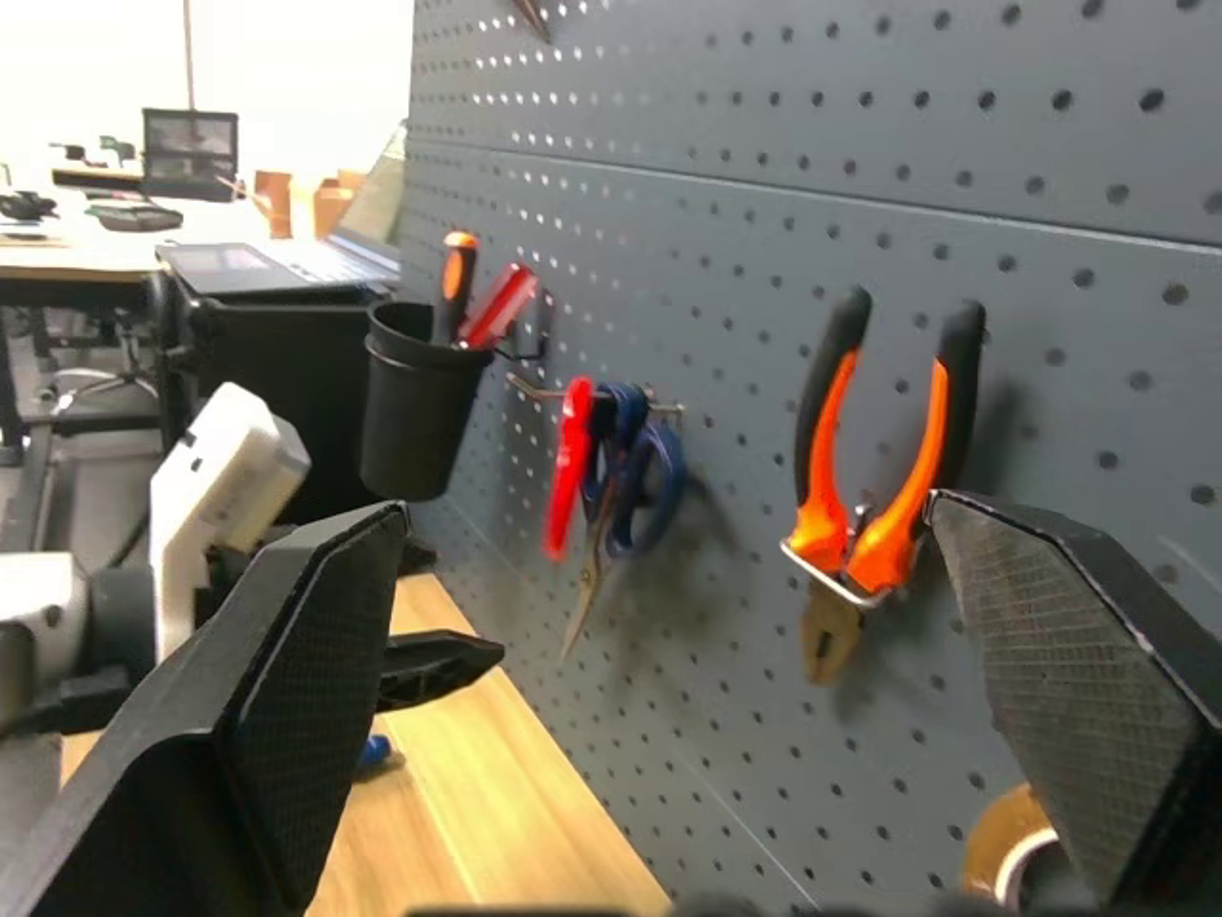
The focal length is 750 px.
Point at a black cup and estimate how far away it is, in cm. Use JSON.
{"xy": [422, 383], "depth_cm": 45.5}
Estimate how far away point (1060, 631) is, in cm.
7.7
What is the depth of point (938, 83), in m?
0.24
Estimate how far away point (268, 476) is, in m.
0.23
